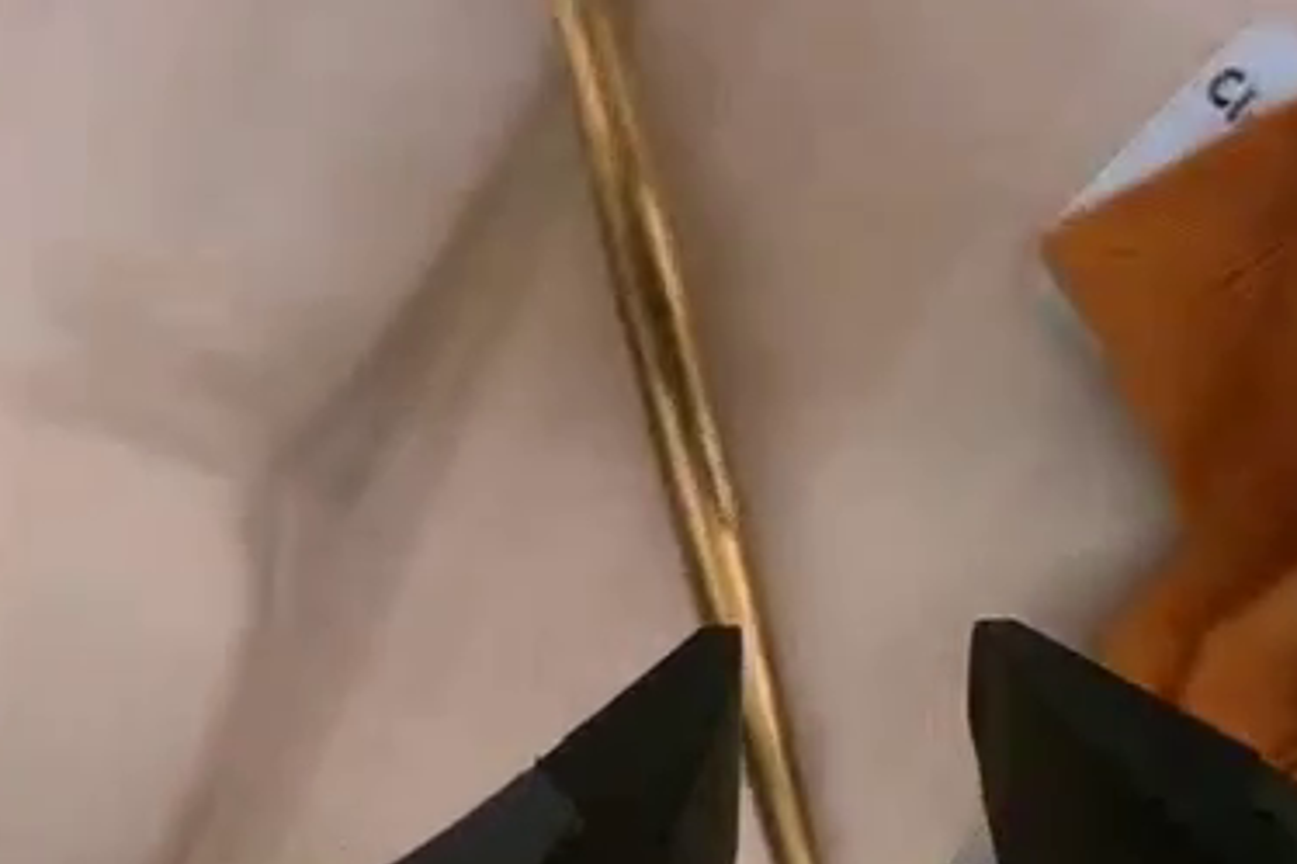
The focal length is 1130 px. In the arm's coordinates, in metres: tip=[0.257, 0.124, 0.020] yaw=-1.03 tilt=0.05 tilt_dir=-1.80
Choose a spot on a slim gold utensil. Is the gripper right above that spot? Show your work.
Slim gold utensil: pixel (667, 404)
Where the gripper would land: (841, 571)
Offset right in the image ≈ -0.019 m
Offset up in the image ≈ 0.022 m
Image right, in the arm's axes = (cos(yaw), sin(yaw)) = (cos(-1.03), sin(-1.03)) = (0.515, -0.857)
Image up, in the arm's axes = (-sin(yaw), cos(yaw)) = (0.857, 0.515)
Move = offset right × image right + offset up × image up = -0.019 × (0.515, -0.857) + 0.022 × (0.857, 0.515) = (0.009, 0.028) m
Target = tip + move = (0.257, 0.124) + (0.009, 0.028) = (0.266, 0.152) m
Length of the move = √(0.009² + 0.028²) = 0.029 m
Lined up (within 0.02 m)? 0.029 ≥ 0.02, so no
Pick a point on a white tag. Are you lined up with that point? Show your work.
White tag: pixel (1239, 105)
Where the gripper would land: (841, 571)
Offset right in the image ≈ 0.038 m
Offset up in the image ≈ 0.053 m
Image right, in the arm's axes = (cos(yaw), sin(yaw)) = (cos(-1.03), sin(-1.03)) = (0.515, -0.857)
Image up, in the arm's axes = (-sin(yaw), cos(yaw)) = (0.857, 0.515)
Move = offset right × image right + offset up × image up = 0.038 × (0.515, -0.857) + 0.053 × (0.857, 0.515) = (0.065, -0.005) m
Target = tip + move = (0.257, 0.124) + (0.065, -0.005) = (0.322, 0.119) m
Length of the move = √(0.065² + (-0.005)²) = 0.065 m
Lined up (within 0.02 m)? 0.065 ≥ 0.02, so no
